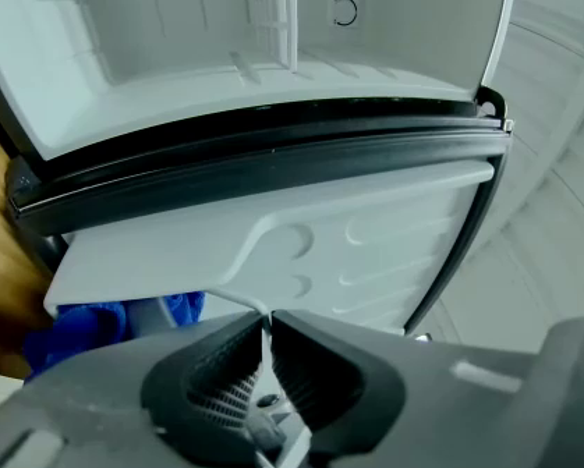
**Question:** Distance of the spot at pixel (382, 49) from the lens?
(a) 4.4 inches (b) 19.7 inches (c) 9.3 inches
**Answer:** (c)

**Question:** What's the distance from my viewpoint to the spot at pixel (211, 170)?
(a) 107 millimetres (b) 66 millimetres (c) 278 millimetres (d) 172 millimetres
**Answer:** (a)

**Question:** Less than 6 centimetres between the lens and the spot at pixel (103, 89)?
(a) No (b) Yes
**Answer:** (a)

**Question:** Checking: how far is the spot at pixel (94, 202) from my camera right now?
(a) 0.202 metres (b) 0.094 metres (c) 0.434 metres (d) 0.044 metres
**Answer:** (b)

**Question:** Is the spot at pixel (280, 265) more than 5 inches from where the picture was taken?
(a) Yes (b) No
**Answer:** (a)

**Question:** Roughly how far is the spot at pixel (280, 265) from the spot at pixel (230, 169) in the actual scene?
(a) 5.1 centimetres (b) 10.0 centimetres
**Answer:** (b)

